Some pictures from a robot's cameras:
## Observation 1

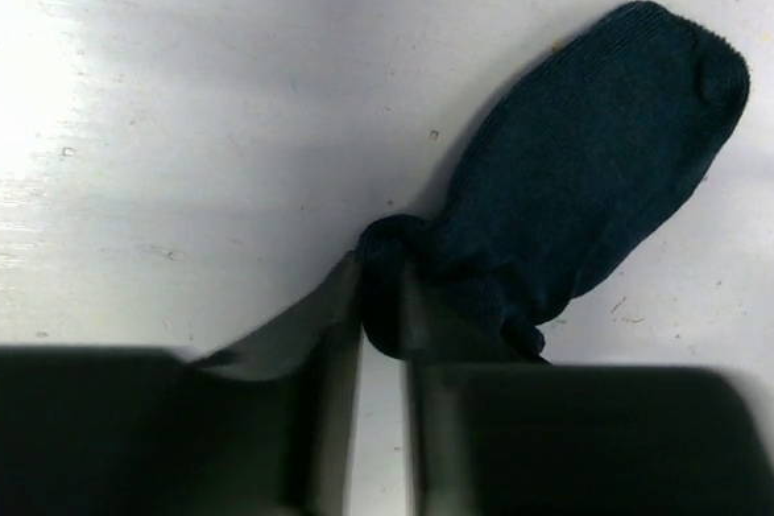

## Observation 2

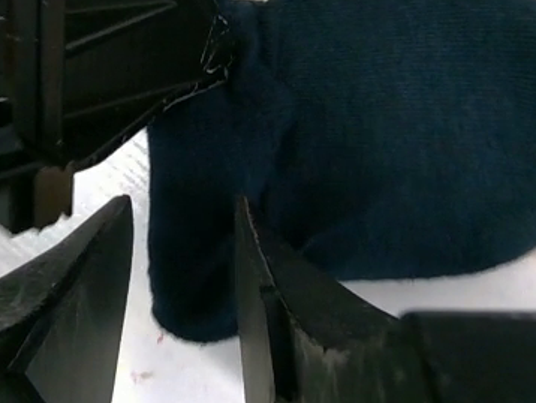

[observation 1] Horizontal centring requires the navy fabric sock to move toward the left.
